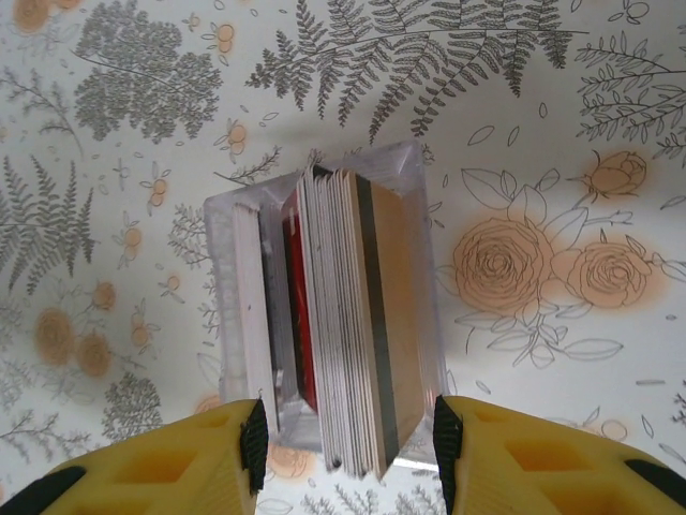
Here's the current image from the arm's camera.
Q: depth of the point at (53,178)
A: about 287 millimeters
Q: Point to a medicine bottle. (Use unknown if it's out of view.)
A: unknown
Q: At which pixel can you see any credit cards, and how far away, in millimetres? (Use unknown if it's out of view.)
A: (345,322), 117 millimeters
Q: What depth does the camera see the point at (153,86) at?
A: about 255 millimeters
